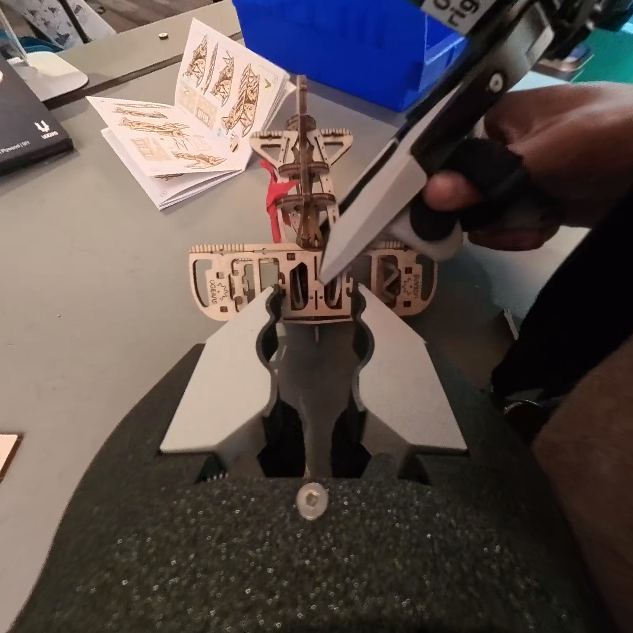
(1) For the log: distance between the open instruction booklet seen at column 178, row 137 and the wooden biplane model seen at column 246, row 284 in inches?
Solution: 9.3 in
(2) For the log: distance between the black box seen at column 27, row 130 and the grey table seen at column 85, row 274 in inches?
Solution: 7.1 in
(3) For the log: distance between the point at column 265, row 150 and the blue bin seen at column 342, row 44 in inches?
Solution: 10.2 in
